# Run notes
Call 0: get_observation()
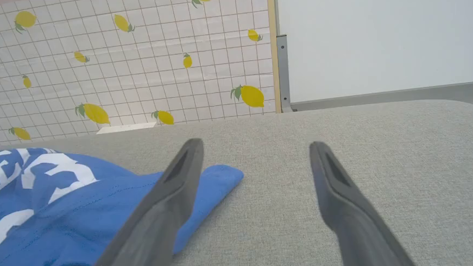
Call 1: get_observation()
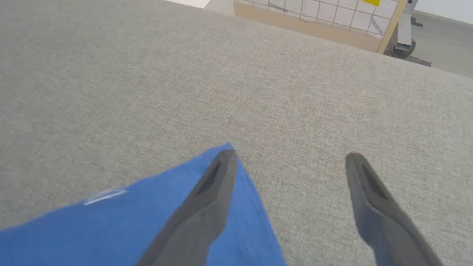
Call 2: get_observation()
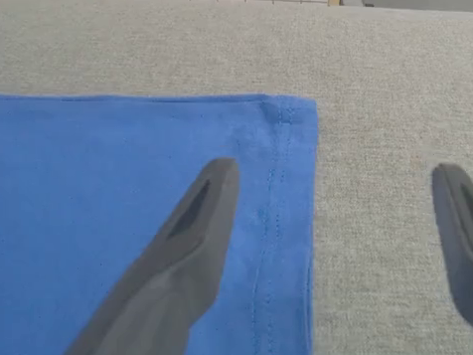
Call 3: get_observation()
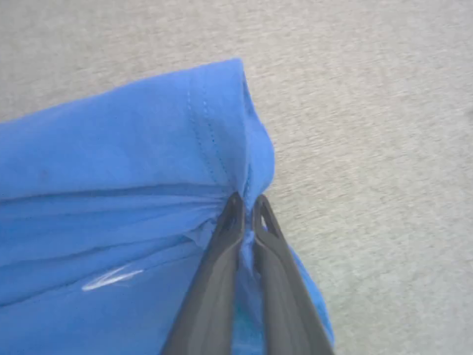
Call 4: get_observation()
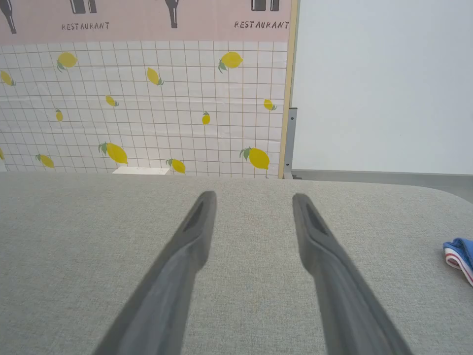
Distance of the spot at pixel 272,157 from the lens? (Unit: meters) From the lens, the spot at pixel 272,157 is about 0.866m away.
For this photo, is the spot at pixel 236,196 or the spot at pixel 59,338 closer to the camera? In the comparison between the spot at pixel 236,196 and the spot at pixel 59,338, the closer to the camera is the spot at pixel 59,338.
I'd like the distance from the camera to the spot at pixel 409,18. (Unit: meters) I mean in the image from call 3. The spot at pixel 409,18 lies at roughly 0.147m from the camera.
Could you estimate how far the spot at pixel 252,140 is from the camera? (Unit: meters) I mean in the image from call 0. The spot at pixel 252,140 lies at roughly 0.361m from the camera.
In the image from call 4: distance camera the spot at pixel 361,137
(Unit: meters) From the lens, the spot at pixel 361,137 is about 0.957m away.
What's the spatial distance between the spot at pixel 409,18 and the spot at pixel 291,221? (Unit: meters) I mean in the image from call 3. The segment joining the spot at pixel 409,18 and the spot at pixel 291,221 has a length of 0.150m.
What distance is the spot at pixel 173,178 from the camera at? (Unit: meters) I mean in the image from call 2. The estimated depth of the spot at pixel 173,178 from the camera is 0.201m.
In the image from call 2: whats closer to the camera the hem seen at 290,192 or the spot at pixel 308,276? Between the hem seen at 290,192 and the spot at pixel 308,276, the lens is nearest to the spot at pixel 308,276.
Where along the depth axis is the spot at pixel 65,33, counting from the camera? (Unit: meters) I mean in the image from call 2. From the lens, the spot at pixel 65,33 is about 0.285m away.
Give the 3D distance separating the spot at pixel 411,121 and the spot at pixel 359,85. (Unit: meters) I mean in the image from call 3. The vector from the spot at pixel 411,121 to the spot at pixel 359,85 has a length of 0.036m.
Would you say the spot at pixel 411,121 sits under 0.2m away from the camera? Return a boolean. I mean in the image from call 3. True
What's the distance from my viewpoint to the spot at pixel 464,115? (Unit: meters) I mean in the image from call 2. The distance from the camera to the spot at pixel 464,115 is 0.220m.
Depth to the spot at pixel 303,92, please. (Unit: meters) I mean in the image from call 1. From the lens, the spot at pixel 303,92 is about 0.225m away.
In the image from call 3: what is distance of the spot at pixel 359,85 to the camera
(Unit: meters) The spot at pixel 359,85 is at a depth of 0.135m.
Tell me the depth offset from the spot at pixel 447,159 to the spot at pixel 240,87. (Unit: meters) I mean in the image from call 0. The spot at pixel 240,87 sits deeper in the scene than the spot at pixel 447,159, by 0.570m.
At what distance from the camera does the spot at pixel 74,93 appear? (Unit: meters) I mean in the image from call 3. The z-distance from the camera to the spot at pixel 74,93 is 0.122m.
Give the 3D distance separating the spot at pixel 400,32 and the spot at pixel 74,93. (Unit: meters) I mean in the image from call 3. The spot at pixel 74,93 lies at a distance from the spot at pixel 400,32 of about 0.190m.
